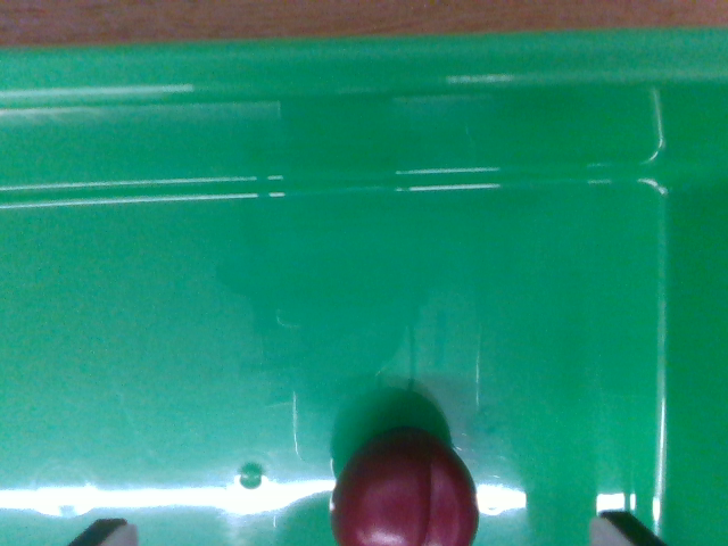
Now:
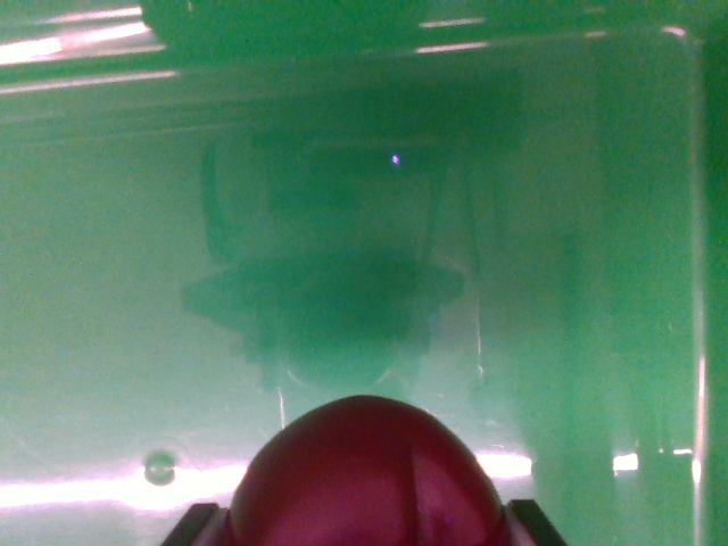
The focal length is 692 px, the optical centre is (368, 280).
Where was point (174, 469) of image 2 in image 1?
[261, 477]
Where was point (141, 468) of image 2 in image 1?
[238, 475]
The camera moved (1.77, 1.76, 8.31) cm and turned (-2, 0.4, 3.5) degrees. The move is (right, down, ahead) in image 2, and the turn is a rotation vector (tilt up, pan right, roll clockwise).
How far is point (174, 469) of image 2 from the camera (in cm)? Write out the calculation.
Match in image 1: (261, 477)
Lens distortion: small
Without the rotation = (261, 477) rotated by (2, -0.4, -3.5) degrees = (268, 458)
Parallax in x = 268 − 174 = 94 px
Pixels from centre = 268 − 368 = -100 px
Depth = (focal length × move right − pixels from centre × move ahead) / parallax = (692 × 1.77 − (-100) × 8.31) / 94 = (1224.84 − (-831)) / 94 = 2055.84 / 94 = 21.9 cm
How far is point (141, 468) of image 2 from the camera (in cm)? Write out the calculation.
Match in image 1: (238, 475)
Lens distortion: small
Without the rotation = (238, 475) rotated by (2, -0.4, -3.5) degrees = (246, 457)
Parallax in x = 246 − 141 = 105 px
Pixels from centre = 246 − 368 = -122 px
Depth = (focal length × move right − pixels from centre × move ahead) / parallax = (692 × 1.77 − (-122) × 8.31) / 105 = (1224.84 − (-1013.82)) / 105 = 2238.66 / 105 = 21.3 cm
